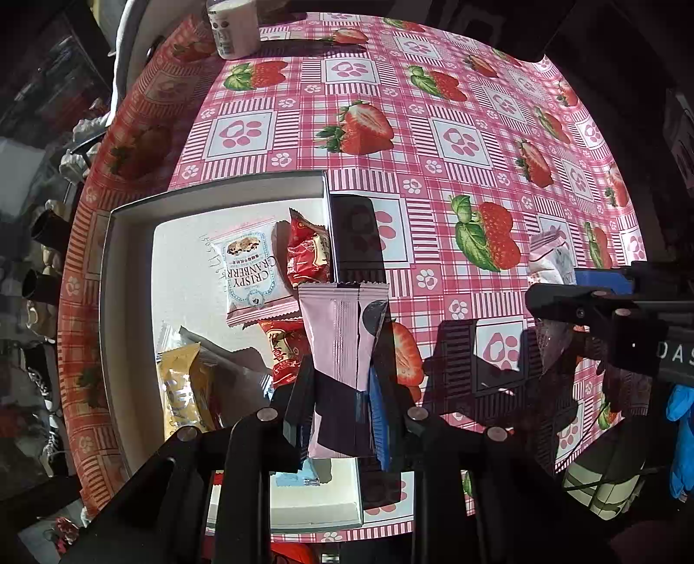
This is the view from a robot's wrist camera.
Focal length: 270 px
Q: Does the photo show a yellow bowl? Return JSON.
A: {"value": false}
Q: For this image, determine the depth of the pink sachet seen at (342, 338). I need it in cm. Roughly is fine. Return JSON.
A: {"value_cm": 10}
Q: Please tell me the depth of the white box seen at (130, 303) as seen from the camera. I need it in cm. Roughly is fine. Return JSON.
A: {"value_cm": 19}
Q: At which pixel can you see the strawberry tablecloth, and how far away, in cm? Return JSON.
A: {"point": [433, 182], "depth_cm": 24}
Q: How far are the Crispy Cranberry packet seen at (251, 271) and the point at (198, 293) from each other in cm? Roughly is fine. Return JSON.
A: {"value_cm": 6}
